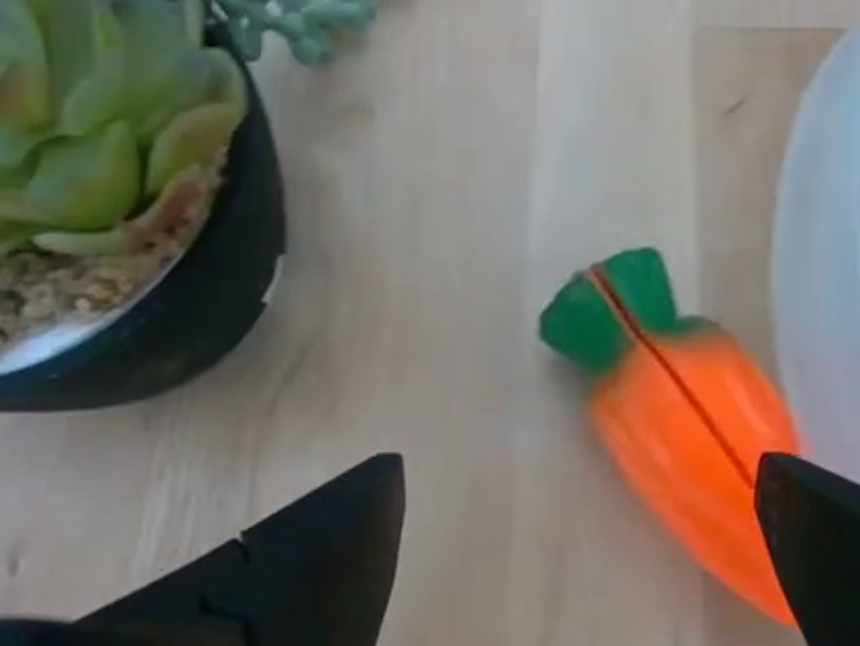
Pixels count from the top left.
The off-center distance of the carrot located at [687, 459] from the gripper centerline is 0.9 in to the right.
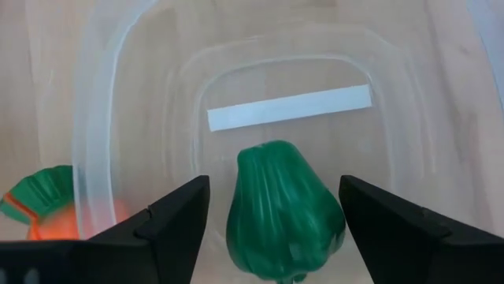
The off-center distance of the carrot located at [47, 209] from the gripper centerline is 4.1 in to the left.
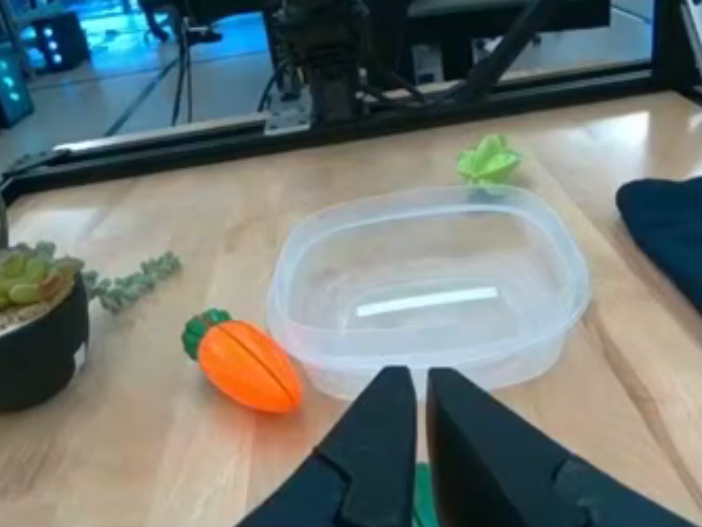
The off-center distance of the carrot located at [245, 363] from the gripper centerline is 2.8 in to the left.
